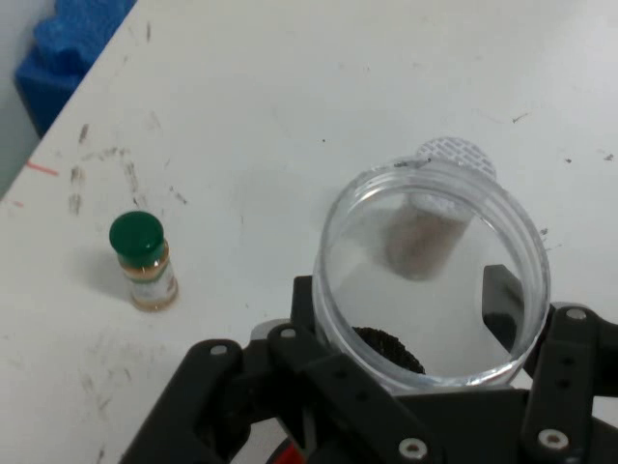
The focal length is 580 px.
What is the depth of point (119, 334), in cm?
47.3
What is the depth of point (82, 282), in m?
0.493
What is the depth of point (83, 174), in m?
0.548
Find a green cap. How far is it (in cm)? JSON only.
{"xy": [136, 234], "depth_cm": 40.7}
